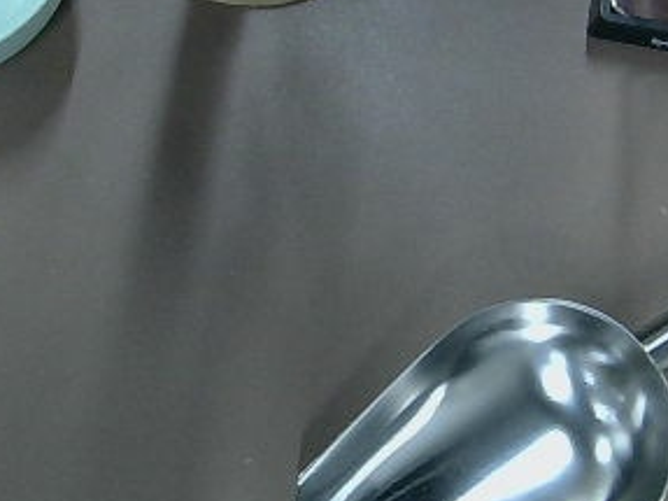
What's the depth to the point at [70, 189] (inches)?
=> 17.8
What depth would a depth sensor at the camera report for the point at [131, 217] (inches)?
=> 17.7
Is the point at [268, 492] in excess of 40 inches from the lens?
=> No
